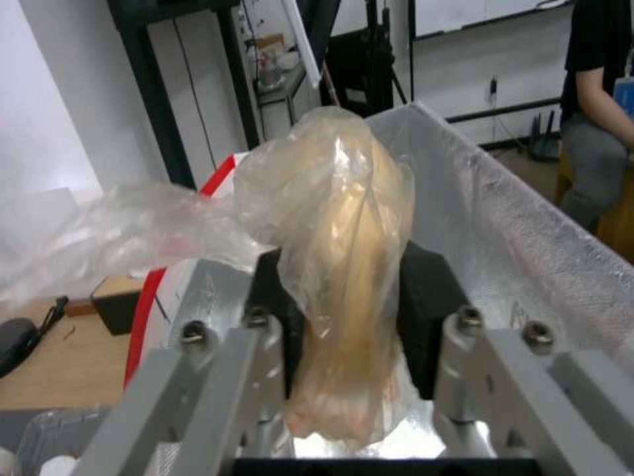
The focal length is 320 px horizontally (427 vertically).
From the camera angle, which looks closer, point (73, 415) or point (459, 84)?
point (73, 415)

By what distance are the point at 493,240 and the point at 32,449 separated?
23.69 inches

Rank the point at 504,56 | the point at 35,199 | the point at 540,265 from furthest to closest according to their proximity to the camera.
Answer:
1. the point at 504,56
2. the point at 35,199
3. the point at 540,265

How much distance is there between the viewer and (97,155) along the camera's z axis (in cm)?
65.5

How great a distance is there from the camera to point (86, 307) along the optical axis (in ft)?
2.362

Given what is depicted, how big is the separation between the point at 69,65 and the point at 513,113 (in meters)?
2.483

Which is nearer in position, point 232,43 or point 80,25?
point 80,25

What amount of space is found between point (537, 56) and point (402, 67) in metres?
0.865

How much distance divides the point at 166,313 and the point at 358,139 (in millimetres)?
166

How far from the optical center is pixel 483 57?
2097mm

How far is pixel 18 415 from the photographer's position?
1.850 ft

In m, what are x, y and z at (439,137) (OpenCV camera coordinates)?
(0.112, -0.071, 0.294)

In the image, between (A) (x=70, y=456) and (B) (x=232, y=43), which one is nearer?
(A) (x=70, y=456)

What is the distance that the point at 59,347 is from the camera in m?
0.669

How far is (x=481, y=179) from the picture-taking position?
250 mm

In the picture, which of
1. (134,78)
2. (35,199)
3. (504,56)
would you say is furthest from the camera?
(504,56)

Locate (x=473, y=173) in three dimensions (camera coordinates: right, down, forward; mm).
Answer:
(126, -40, 257)

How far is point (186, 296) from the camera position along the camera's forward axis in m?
0.241

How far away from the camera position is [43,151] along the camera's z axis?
636 millimetres

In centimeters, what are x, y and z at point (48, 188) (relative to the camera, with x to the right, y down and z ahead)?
(-57.3, -8.1, 67.7)

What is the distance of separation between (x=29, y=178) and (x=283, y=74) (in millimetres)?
1279

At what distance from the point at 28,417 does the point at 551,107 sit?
9.167 feet

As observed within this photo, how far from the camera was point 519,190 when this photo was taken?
0.722 feet
